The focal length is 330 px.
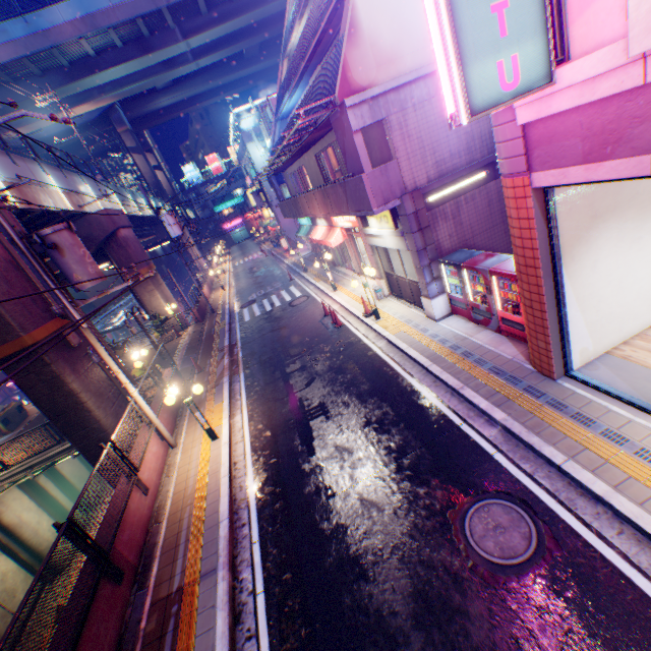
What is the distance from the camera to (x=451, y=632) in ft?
14.7

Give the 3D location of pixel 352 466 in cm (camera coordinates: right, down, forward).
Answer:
(63, 330, 761)

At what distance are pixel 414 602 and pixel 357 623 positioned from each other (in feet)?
3.05

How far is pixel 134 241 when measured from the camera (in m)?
23.0

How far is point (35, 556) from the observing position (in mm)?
15594

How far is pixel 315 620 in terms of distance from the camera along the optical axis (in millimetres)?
5211

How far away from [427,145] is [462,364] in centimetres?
648

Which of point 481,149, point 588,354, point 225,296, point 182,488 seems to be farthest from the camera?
point 225,296

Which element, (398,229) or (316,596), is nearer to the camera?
(316,596)

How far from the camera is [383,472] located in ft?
23.4

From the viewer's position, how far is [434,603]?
4.82 meters

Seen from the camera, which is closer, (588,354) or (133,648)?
(133,648)

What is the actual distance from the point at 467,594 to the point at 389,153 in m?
10.7

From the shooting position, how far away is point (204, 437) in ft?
35.0

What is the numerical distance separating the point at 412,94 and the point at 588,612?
11.3m

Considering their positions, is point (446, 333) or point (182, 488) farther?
point (446, 333)

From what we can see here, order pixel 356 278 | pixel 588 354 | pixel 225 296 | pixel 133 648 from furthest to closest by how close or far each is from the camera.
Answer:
pixel 225 296 → pixel 356 278 → pixel 588 354 → pixel 133 648

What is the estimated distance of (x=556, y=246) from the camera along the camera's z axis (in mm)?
6102

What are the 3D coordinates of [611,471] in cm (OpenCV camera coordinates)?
(462, 236, 525)

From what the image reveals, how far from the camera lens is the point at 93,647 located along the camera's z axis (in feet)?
17.6

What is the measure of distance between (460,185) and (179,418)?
1279cm

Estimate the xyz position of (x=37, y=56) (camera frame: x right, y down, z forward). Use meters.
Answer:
(-26.11, -24.36, 29.47)

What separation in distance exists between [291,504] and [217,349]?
1198 cm
